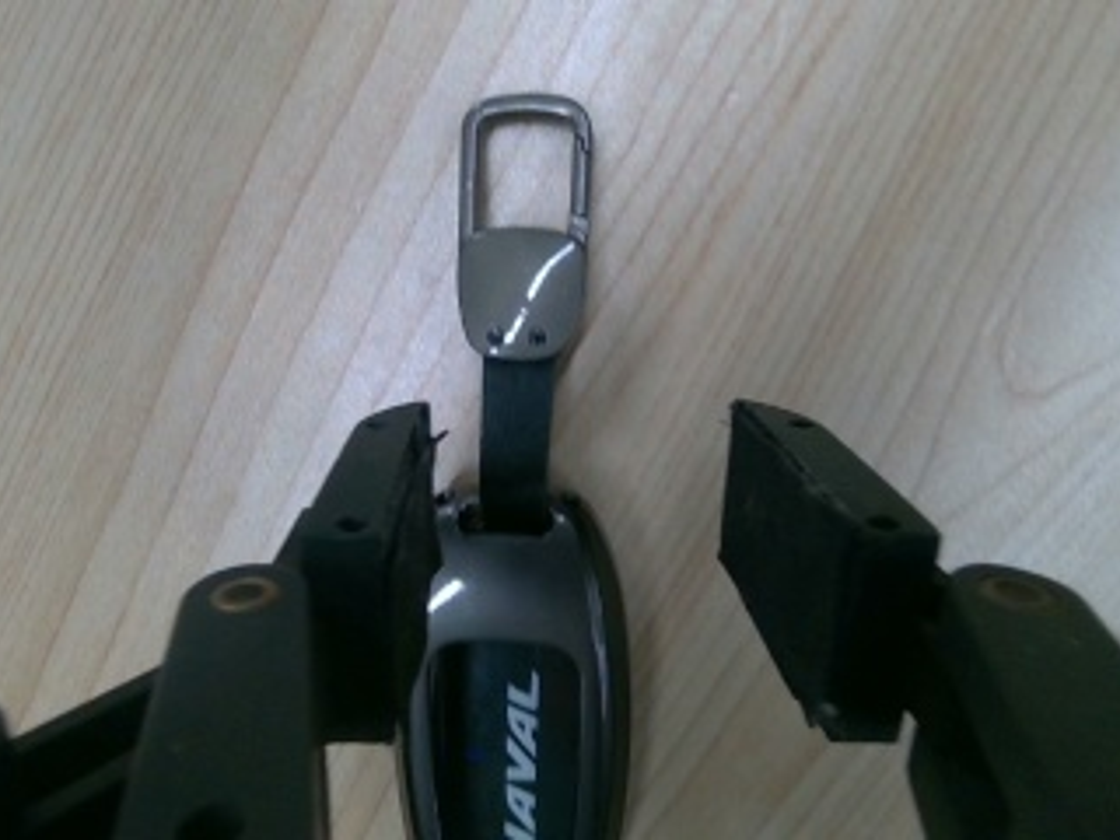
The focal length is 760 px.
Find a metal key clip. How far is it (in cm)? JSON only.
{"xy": [523, 264], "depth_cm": 12.0}
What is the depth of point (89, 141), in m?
0.135
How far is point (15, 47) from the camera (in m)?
0.133
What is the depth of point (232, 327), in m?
0.138
